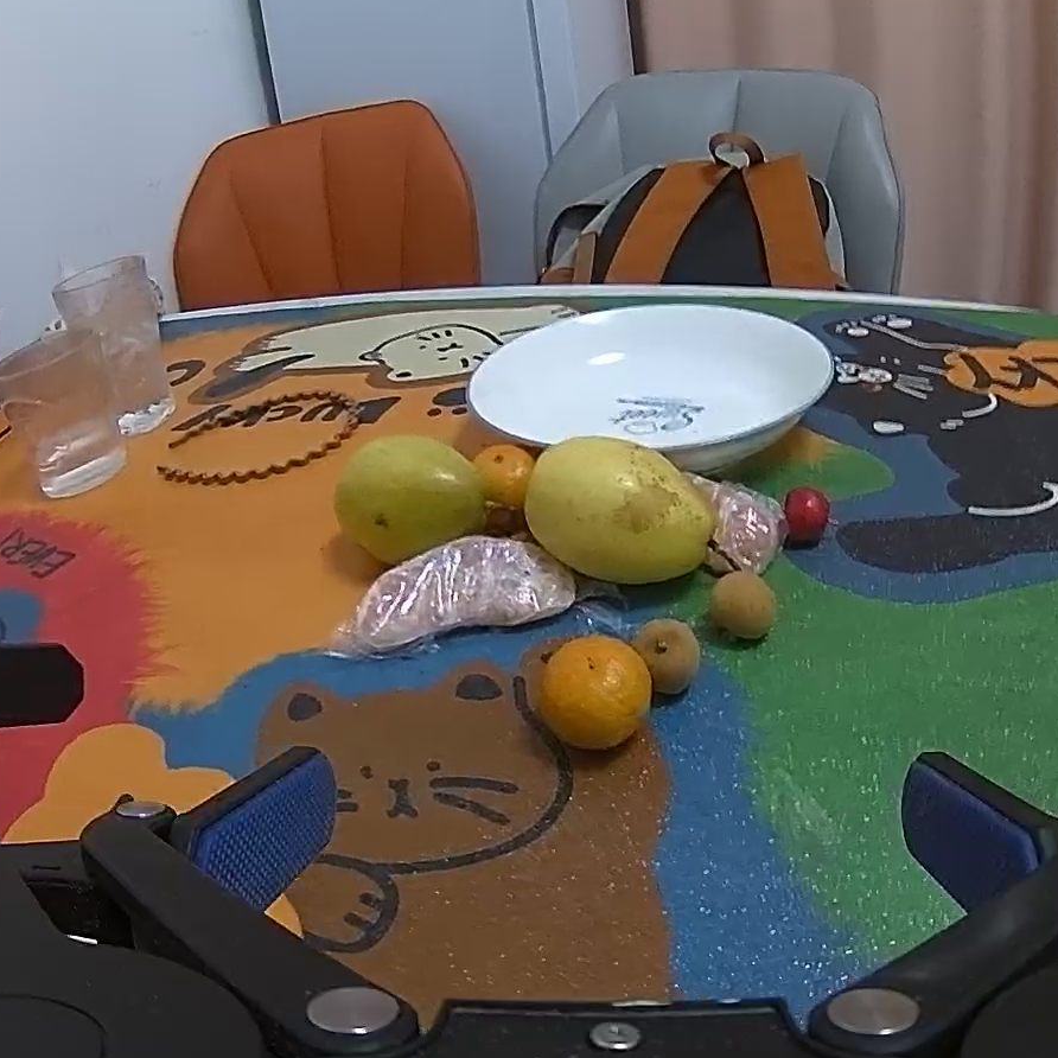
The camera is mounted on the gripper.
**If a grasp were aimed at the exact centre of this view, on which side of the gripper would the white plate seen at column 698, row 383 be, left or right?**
right

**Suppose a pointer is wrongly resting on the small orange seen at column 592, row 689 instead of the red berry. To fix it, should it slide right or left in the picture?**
right

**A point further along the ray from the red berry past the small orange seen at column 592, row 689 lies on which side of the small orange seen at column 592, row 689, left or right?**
left

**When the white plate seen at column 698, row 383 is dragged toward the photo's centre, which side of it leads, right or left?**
left

